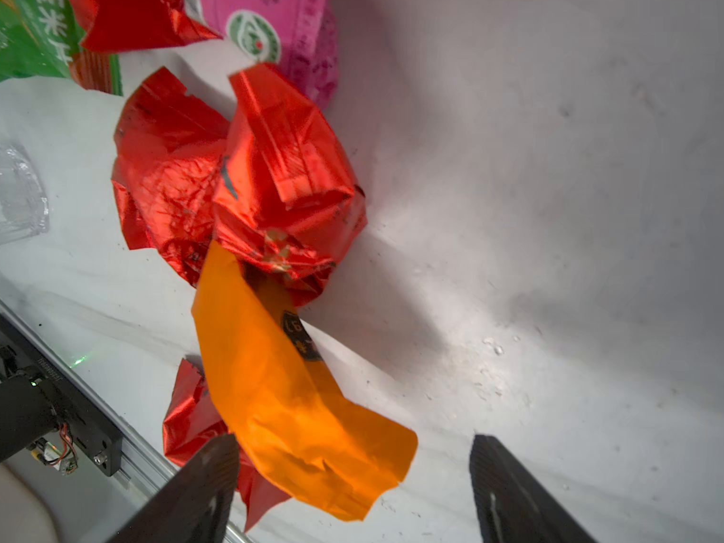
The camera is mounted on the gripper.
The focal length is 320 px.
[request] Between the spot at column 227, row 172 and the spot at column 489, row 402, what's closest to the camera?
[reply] The spot at column 227, row 172
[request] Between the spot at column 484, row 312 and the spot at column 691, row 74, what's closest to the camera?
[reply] The spot at column 691, row 74
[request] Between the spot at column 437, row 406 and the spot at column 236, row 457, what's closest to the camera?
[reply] The spot at column 236, row 457
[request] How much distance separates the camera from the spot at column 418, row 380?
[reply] 0.142 m
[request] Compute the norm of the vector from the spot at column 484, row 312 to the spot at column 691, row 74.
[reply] 0.081 m
